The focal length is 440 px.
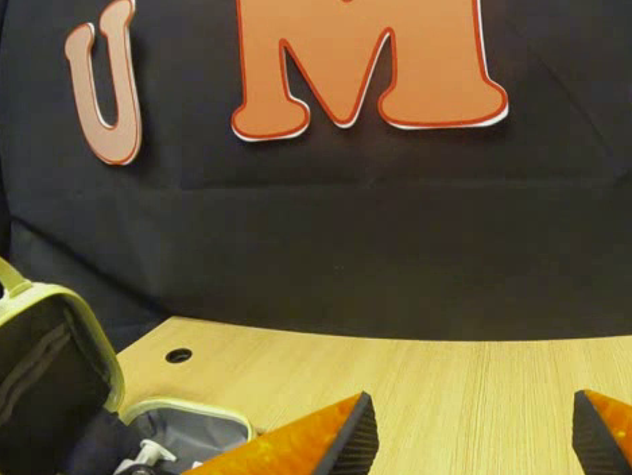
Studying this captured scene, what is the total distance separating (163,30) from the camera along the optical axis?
548mm

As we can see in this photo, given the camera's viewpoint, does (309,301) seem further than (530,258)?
Yes

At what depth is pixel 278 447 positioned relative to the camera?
4.78 inches

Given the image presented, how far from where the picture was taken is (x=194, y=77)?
557 millimetres

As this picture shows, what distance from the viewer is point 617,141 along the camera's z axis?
38.0cm

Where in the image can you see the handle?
[4,273]

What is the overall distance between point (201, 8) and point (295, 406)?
2.033 ft

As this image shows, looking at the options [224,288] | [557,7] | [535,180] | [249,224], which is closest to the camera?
[557,7]

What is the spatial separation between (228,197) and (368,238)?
216 mm

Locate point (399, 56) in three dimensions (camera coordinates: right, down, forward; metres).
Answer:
(0.081, -0.228, 0.435)

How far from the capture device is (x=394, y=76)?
0.45m

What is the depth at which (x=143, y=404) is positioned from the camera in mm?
504

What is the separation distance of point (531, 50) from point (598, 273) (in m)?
0.33

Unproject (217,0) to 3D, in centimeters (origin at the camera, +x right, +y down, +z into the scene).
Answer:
(-16.4, -34.9, 50.1)

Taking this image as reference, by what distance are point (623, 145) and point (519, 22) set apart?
0.20 meters

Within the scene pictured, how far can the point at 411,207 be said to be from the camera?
0.52m

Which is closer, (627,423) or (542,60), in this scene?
(627,423)

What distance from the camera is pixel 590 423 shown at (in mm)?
110
